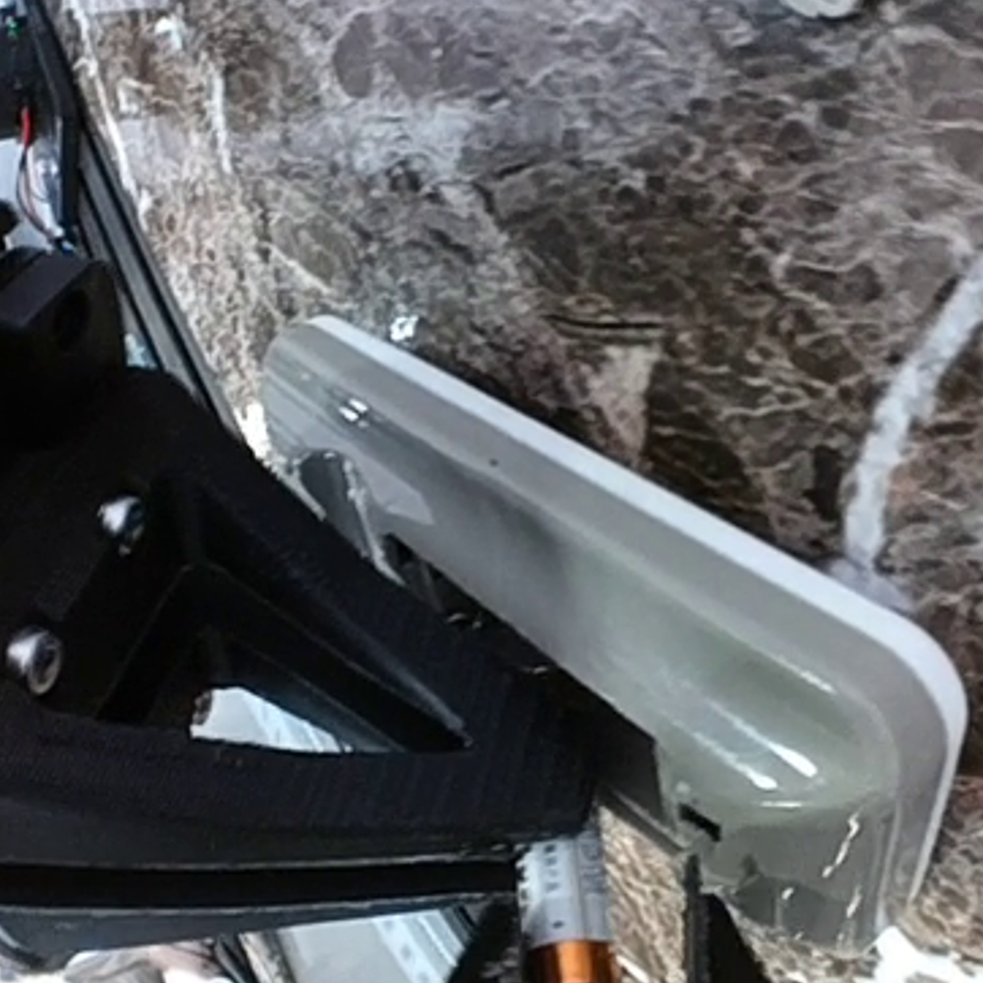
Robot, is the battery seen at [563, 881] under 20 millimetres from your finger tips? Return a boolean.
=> true
